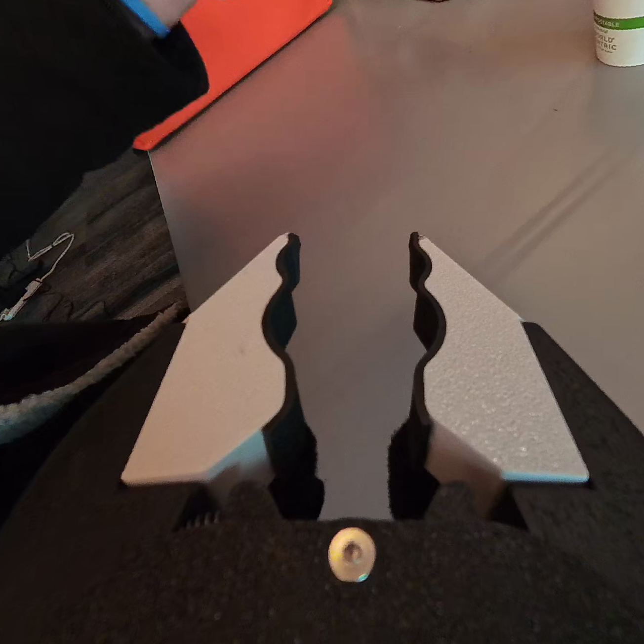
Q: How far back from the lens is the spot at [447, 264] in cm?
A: 11.1 cm, roughly.
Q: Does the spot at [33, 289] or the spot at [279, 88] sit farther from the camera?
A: The spot at [33, 289], it's more distant.
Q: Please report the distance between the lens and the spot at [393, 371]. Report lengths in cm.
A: The spot at [393, 371] sits about 25.4 cm away.
